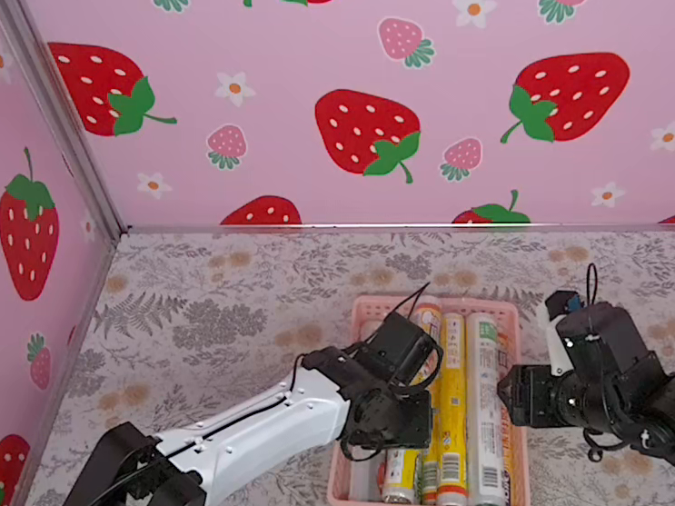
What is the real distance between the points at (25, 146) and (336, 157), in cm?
48.1
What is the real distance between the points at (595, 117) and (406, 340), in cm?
61.9
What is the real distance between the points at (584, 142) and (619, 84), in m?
0.110
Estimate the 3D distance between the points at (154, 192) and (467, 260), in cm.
58.2
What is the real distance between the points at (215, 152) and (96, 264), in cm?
31.7
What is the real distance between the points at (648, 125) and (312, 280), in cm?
62.8
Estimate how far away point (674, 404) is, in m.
0.551
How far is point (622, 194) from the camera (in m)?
1.234
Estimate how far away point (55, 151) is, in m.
1.077
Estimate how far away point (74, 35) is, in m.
0.987
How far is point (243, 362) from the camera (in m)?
1.062
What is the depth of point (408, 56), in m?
1.022
